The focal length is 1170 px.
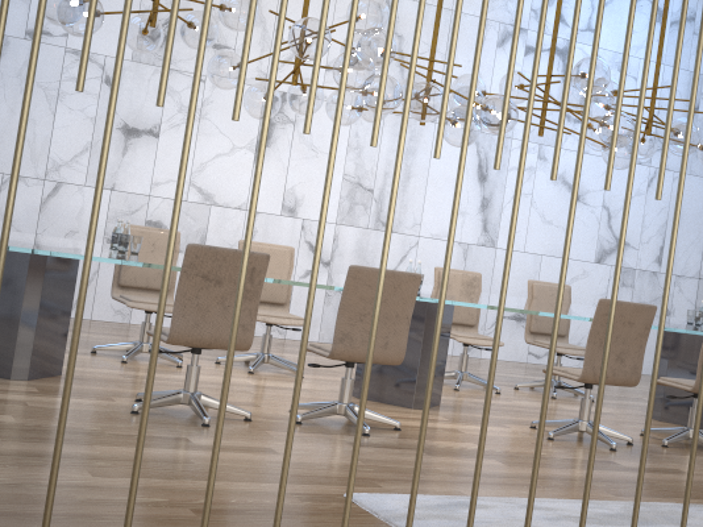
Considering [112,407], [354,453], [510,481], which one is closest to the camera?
[354,453]

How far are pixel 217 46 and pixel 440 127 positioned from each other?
26.2 feet

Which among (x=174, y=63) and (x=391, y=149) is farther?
(x=391, y=149)

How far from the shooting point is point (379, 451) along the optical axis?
6.57 metres

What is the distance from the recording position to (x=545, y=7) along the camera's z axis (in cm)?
403

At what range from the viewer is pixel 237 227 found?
11.8 metres

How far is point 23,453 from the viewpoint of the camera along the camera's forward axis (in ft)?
17.4

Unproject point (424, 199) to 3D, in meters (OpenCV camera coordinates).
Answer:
(0.80, -0.70, 12.66)

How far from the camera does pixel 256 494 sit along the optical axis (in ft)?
16.8

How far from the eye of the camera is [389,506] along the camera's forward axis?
5199 mm

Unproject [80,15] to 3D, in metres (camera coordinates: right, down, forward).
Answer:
(-1.64, -1.51, 7.08)

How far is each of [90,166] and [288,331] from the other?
2.63 m

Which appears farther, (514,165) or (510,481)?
(514,165)

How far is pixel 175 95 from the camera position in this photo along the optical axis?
11.4 meters

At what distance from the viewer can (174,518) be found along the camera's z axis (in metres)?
4.56

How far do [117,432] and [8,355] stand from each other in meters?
1.49

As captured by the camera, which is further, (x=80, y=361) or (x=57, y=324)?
(x=80, y=361)

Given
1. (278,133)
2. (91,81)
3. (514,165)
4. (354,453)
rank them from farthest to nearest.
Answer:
(514,165)
(278,133)
(91,81)
(354,453)

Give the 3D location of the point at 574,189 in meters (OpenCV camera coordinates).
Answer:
(0.80, -0.27, 4.15)

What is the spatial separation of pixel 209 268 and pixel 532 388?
201 inches

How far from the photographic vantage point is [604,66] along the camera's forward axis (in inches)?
329

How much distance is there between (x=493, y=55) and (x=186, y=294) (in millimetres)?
7206

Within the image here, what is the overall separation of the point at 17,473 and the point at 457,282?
6003 mm
